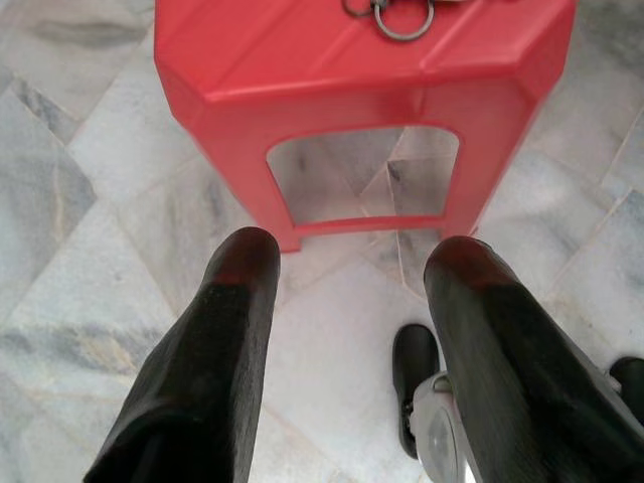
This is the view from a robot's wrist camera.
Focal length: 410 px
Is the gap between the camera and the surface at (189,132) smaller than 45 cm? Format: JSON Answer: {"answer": true}
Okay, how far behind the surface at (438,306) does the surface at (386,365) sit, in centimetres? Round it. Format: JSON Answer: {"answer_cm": 53}
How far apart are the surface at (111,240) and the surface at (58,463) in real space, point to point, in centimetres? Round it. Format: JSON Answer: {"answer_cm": 39}
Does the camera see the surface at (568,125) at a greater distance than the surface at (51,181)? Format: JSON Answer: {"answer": false}
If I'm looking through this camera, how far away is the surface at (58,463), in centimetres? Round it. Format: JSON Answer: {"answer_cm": 69}
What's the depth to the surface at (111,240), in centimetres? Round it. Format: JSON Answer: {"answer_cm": 73}
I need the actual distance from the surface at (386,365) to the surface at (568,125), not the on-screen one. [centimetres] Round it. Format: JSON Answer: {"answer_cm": 48}
